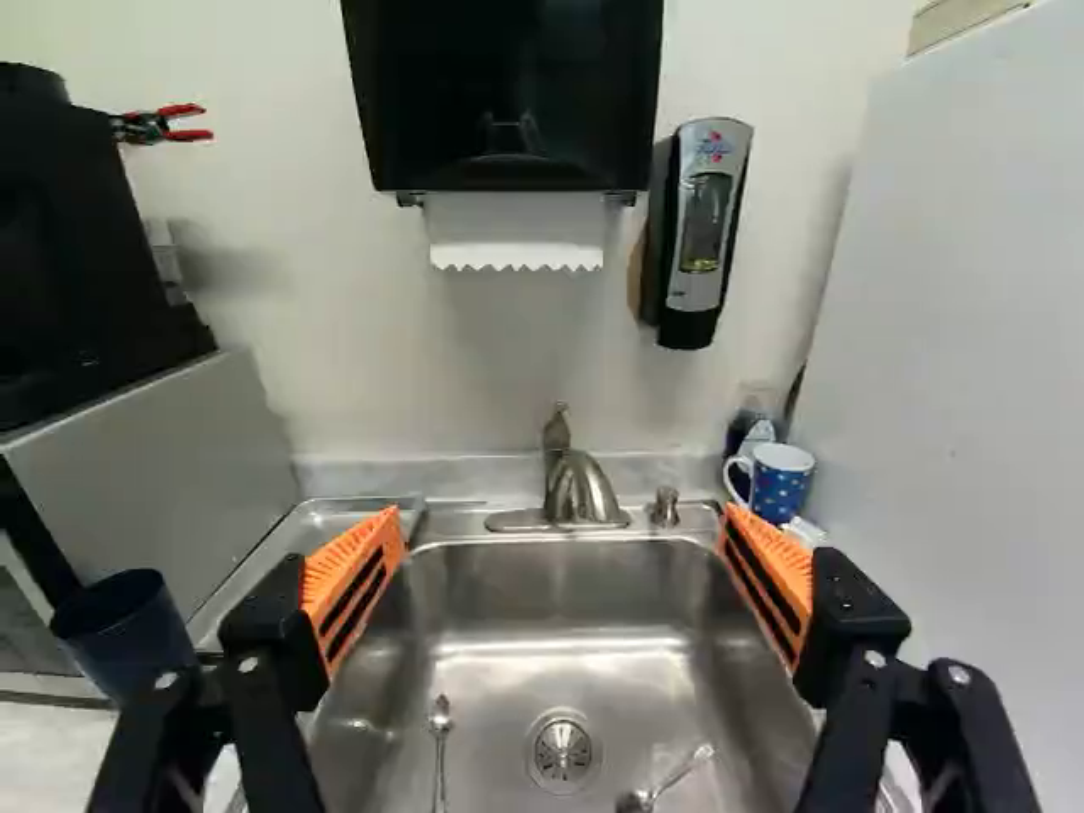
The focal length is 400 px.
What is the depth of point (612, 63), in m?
0.351
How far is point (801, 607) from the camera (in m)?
0.118
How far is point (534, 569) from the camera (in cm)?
67.1
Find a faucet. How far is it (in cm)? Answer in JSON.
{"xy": [578, 498], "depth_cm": 47.9}
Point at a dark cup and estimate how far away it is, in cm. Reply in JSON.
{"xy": [122, 625], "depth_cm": 34.0}
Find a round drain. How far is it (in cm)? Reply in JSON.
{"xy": [563, 754], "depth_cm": 55.9}
